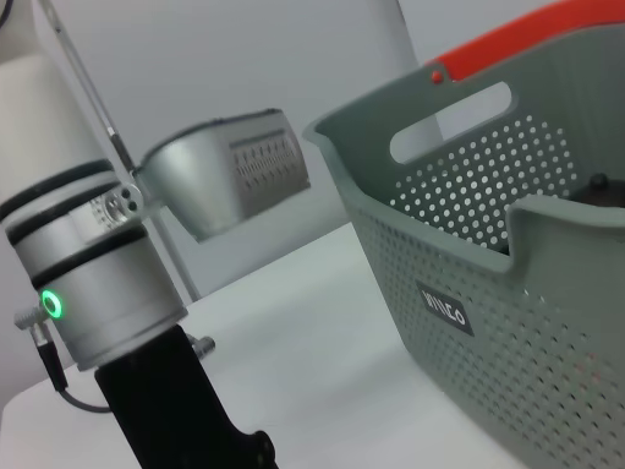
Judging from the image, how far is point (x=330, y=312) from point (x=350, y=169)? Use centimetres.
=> 17.8
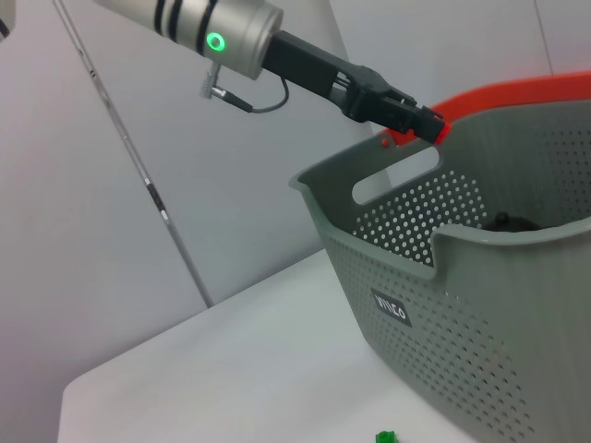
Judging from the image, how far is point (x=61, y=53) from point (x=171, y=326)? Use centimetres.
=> 40.7
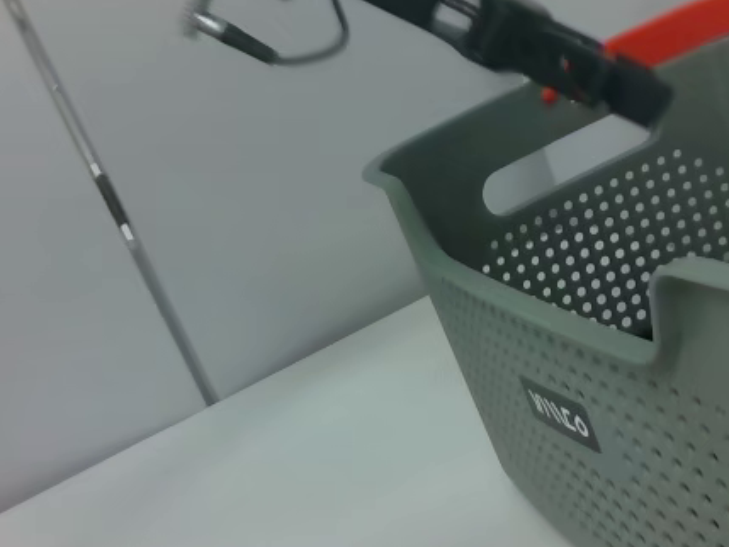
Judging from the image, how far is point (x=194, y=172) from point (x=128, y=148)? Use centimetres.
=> 5.3
